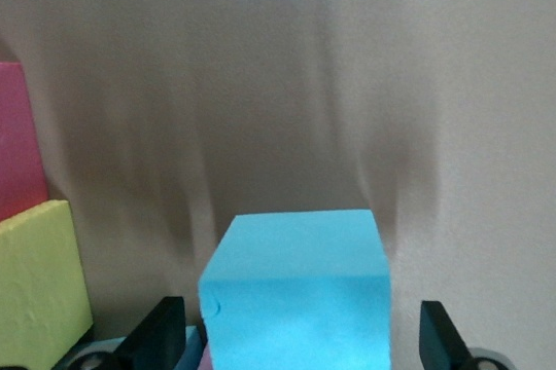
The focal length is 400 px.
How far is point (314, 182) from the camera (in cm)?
17.7
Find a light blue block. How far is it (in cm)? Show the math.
Location: (294, 284)
Opposite edges: (202, 312), (389, 310)
Span in pixels = √((389 - 202)² + (312 - 310)²) = 187 px
Real span ≈ 5.5 cm
Depth = focal length × real span / span in pixels = 400 × 5.5 / 187 = 11.8 cm
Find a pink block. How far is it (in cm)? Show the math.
Location: (22, 190)
Opposite edges: (22, 68), (22, 211)
Span in pixels = 211 - 68 = 143 px
Real span ≈ 5.9 cm
Depth = focal length × real span / span in pixels = 400 × 5.9 / 143 = 16.5 cm
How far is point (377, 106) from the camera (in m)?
0.17
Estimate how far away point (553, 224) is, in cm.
18.3
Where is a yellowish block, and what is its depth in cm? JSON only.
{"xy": [42, 304], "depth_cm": 15.9}
